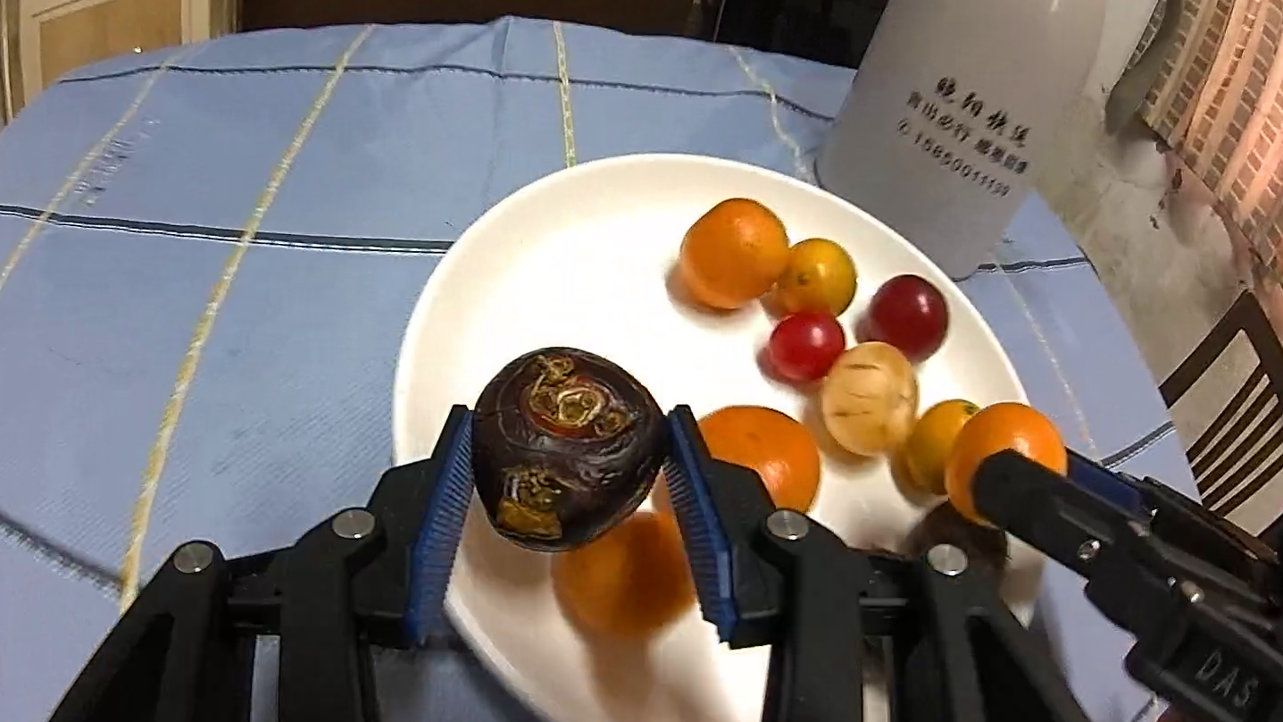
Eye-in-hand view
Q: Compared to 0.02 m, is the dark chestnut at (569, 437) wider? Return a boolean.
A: true
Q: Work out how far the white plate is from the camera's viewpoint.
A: I'd say 0.222 m.
